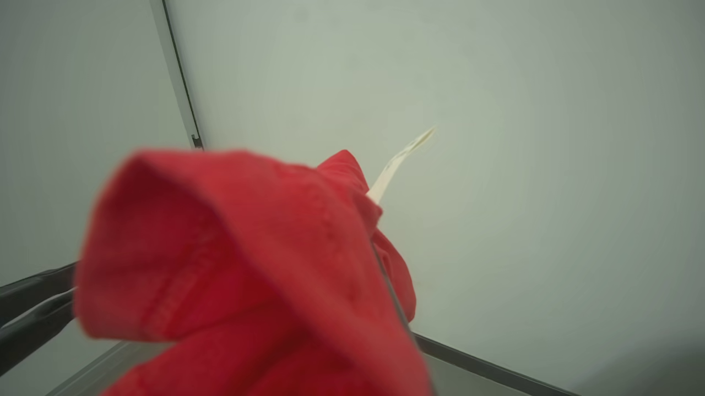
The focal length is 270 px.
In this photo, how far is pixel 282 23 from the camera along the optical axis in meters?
0.484

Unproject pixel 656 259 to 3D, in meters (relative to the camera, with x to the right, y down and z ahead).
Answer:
(0.400, 0.054, 0.338)

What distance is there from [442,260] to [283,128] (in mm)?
439

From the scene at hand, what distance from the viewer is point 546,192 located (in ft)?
1.242

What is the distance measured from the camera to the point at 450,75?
382 mm

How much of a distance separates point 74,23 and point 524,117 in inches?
33.46

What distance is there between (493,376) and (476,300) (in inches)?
7.85

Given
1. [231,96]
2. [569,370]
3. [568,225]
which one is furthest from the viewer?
[231,96]

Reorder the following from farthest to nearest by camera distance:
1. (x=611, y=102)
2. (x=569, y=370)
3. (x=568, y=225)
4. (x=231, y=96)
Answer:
(x=231, y=96)
(x=569, y=370)
(x=568, y=225)
(x=611, y=102)

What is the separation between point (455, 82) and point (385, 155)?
0.162 metres

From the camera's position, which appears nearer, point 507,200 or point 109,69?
point 507,200

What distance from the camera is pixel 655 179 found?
307 millimetres

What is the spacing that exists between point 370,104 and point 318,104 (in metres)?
0.115

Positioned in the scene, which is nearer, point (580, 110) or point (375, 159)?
point (580, 110)

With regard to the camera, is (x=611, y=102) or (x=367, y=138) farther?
(x=367, y=138)

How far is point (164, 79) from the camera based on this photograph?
2.134 feet

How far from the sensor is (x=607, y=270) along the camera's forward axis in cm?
37.6

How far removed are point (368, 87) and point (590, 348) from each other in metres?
0.584

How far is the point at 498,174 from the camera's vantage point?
0.403 m

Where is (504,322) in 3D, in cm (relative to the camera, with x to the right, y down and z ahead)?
(28.5, 19.8, 50.6)

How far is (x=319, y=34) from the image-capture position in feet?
1.498

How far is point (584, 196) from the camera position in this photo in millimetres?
356

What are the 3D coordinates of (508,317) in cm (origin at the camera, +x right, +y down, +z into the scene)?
(28.8, 18.6, 49.8)
